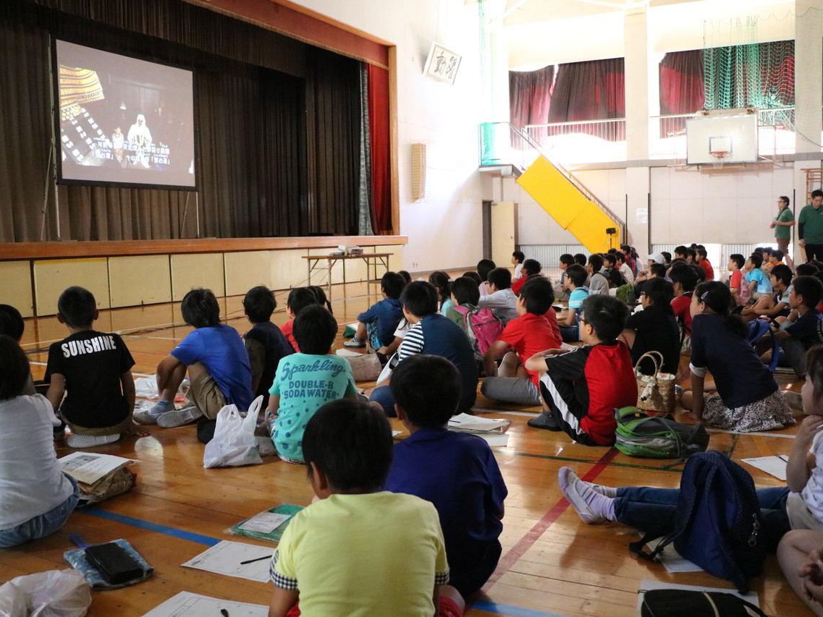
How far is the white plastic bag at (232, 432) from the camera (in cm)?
358.2
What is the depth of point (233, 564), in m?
2.52
